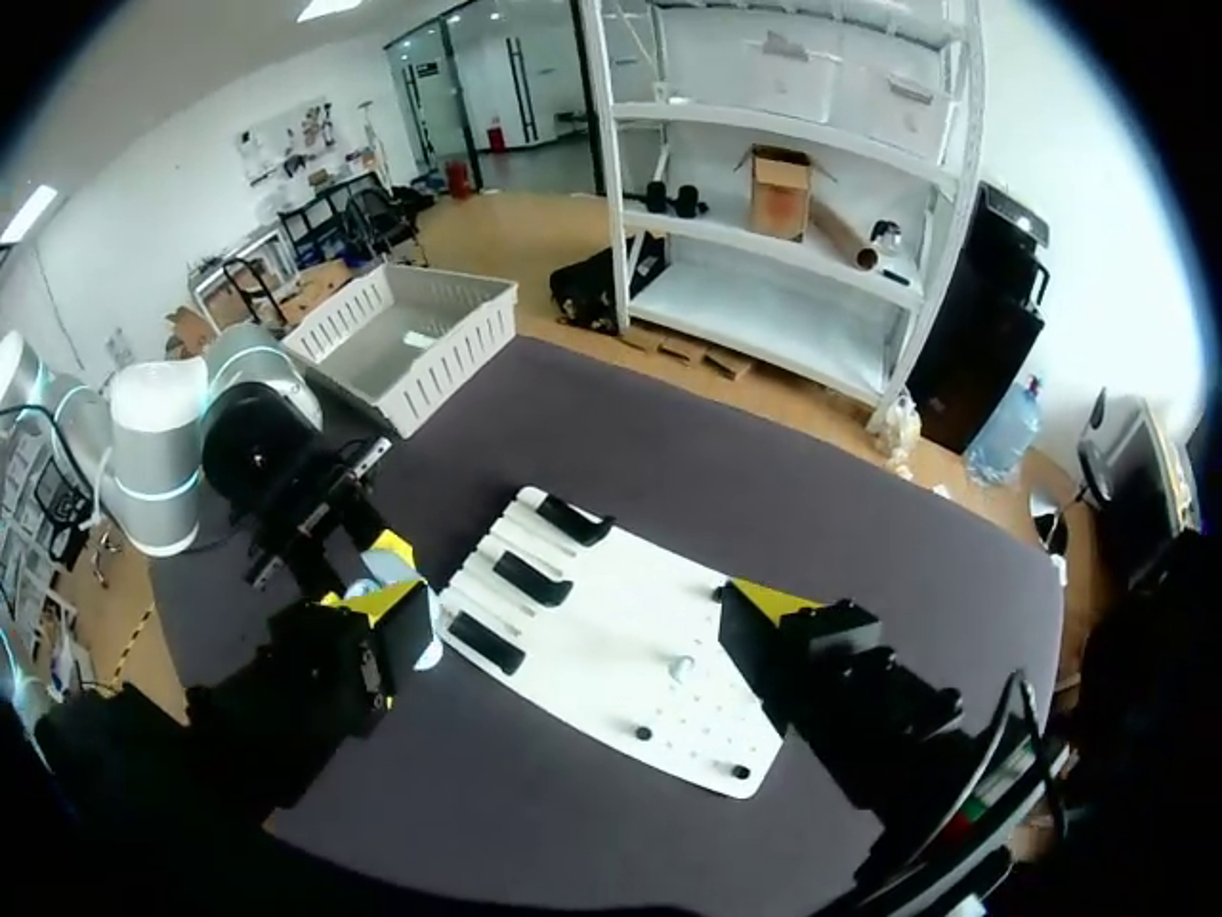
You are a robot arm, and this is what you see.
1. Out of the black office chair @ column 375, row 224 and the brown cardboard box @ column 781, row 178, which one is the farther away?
black office chair
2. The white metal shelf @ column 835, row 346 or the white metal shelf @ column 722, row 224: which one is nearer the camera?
white metal shelf @ column 722, row 224
